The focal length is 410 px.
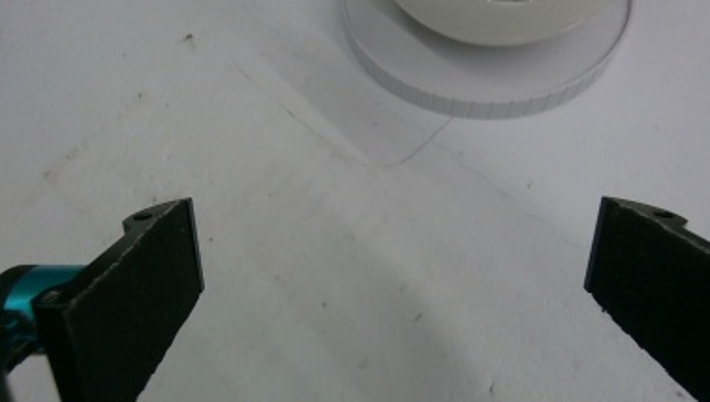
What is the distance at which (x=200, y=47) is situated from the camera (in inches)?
10.12

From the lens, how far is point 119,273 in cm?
6.6

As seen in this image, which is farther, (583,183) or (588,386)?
(583,183)

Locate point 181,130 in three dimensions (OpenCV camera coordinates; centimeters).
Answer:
(-10.1, -4.1, 23.5)

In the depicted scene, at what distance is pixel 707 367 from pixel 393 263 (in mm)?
135

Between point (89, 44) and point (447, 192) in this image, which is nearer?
point (447, 192)

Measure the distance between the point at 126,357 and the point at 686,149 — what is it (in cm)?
25.3

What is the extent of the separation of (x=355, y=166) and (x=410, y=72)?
5.9 cm

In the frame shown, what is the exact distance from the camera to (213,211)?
0.705 ft

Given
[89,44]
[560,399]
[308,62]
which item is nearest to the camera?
[560,399]

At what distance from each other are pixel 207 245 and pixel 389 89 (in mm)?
130

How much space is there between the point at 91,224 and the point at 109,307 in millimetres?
188

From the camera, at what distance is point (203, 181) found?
22.2 centimetres

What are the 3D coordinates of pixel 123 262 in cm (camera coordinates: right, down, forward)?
(-3.8, 1.0, 6.7)

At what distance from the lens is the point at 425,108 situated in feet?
0.74

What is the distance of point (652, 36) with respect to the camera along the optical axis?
23.3cm

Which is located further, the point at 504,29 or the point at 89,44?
the point at 89,44

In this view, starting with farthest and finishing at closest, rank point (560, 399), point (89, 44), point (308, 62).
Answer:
1. point (89, 44)
2. point (308, 62)
3. point (560, 399)

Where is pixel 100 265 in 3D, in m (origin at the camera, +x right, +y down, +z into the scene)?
(-0.041, 0.011, 0.065)

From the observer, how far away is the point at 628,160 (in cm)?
20.7

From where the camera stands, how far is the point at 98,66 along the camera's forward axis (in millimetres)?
260

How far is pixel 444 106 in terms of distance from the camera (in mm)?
219

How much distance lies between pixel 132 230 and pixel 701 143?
0.26 m
